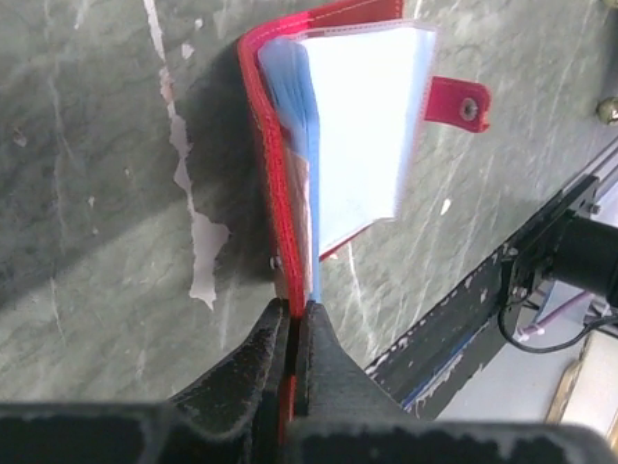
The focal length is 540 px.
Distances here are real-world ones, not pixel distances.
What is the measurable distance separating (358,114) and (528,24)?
19.7cm

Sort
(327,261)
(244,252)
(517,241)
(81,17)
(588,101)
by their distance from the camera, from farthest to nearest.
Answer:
(588,101) > (517,241) > (327,261) > (244,252) > (81,17)

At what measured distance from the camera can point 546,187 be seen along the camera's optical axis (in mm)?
457

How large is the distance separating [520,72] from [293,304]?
0.281 m

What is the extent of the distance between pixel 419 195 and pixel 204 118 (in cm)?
15.3

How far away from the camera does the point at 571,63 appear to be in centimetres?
40.8

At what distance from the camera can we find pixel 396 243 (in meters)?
0.294

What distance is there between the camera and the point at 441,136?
0.293m

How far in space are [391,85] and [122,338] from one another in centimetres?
12.9

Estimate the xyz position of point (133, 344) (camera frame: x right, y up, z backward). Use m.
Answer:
(-0.059, -0.038, -0.183)

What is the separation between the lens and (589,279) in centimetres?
46.3

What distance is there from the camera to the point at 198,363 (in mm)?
208

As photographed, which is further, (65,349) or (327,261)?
(327,261)

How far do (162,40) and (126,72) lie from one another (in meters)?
0.014

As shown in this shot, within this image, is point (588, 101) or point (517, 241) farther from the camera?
point (588, 101)

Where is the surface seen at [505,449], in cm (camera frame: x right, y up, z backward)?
(1.2, -1.3, -3.2)

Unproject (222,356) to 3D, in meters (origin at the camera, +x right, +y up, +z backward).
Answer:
(-0.035, -0.050, -0.217)

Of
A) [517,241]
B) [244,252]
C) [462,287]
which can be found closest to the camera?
[244,252]

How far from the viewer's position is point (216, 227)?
0.194 meters

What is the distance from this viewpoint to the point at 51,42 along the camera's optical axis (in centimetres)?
13.5

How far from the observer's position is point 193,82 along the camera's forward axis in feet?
0.553

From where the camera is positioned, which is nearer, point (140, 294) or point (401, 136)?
point (140, 294)

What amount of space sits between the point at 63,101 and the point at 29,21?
0.020 metres
